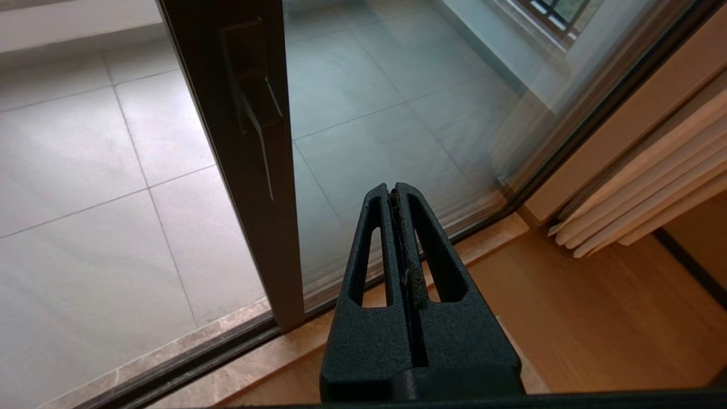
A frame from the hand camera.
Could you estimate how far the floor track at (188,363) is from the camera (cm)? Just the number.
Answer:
114.9
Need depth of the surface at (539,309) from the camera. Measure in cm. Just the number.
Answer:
127.7
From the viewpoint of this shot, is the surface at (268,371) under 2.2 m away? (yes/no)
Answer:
yes
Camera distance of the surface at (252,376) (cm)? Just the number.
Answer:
116.9
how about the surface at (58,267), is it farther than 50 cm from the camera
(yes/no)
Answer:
yes
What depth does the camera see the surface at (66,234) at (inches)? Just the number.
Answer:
46.6
